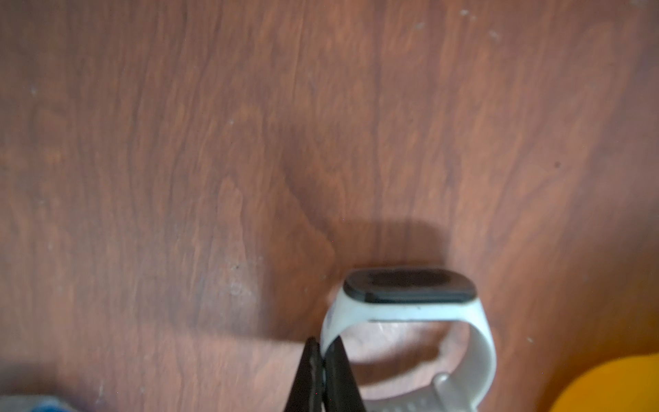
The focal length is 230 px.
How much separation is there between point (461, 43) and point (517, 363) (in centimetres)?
13.1

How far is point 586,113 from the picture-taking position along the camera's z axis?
0.279 feet

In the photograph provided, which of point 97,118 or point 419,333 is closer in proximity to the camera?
point 97,118

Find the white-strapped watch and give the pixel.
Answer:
(409, 313)

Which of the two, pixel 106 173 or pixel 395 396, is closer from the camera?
pixel 106 173

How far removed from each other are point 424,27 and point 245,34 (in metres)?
0.060

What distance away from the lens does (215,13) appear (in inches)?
2.96

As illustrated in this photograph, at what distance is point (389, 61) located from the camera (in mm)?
79

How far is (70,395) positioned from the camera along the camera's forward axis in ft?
0.343

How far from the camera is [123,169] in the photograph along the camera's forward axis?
0.085 m

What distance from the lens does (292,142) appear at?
84 millimetres

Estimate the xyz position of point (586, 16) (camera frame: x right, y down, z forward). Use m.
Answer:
(0.089, -0.061, 0.078)

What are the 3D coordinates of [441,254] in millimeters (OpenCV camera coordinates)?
(47, 17, 95)

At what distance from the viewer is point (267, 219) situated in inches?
3.53

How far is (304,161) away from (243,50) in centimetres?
4.0

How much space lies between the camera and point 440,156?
87mm

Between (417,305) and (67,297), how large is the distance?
139 millimetres
